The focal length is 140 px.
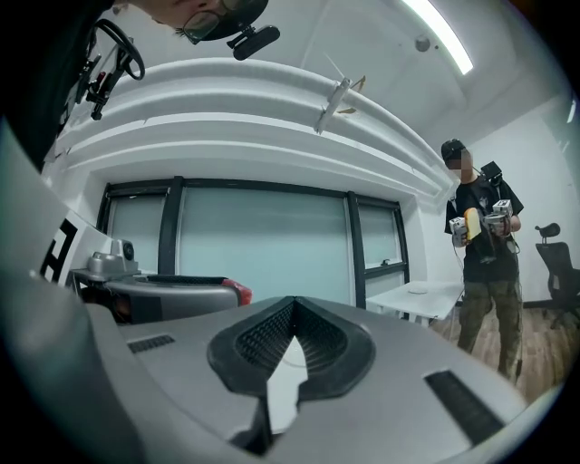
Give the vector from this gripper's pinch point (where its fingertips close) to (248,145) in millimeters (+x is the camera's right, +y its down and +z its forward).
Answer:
(-306, -673, 762)

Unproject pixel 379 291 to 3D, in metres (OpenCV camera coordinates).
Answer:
(1.012, 0.695, 1.375)

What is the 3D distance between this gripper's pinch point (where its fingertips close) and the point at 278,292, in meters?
1.07

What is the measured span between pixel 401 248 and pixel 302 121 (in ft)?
6.10

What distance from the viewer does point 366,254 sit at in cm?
139.4

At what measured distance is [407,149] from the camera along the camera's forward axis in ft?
3.22

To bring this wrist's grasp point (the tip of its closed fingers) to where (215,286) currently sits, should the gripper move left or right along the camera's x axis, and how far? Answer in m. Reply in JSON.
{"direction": "left", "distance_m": 0.053}

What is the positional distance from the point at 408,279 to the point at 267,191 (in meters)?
2.04

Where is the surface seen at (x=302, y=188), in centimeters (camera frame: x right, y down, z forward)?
(9.3, -40.3, 126.0)

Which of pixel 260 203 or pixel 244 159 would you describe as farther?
pixel 260 203

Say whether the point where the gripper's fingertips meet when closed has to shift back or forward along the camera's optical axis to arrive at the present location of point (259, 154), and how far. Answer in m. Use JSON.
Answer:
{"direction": "forward", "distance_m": 0.768}

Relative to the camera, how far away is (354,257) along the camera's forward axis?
1.28 metres

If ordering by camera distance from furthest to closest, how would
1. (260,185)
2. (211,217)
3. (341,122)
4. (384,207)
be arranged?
(384,207) > (260,185) > (211,217) > (341,122)

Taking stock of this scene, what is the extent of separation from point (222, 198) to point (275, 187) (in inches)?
18.68

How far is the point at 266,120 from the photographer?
31.55 inches

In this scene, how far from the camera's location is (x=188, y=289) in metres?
0.08

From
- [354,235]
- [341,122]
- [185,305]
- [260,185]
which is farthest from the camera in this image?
[354,235]

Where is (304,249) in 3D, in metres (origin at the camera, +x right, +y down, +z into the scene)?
(0.112, 0.160, 1.210)

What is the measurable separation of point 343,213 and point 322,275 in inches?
26.93

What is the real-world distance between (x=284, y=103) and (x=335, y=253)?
1.26m

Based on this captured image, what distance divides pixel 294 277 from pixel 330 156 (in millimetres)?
1080

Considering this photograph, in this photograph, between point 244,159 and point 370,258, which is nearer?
point 244,159

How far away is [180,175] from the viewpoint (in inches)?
35.34

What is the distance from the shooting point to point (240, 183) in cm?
108.9

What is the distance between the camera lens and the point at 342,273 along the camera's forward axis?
127.7 centimetres

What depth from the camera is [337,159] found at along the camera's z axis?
3.545ft
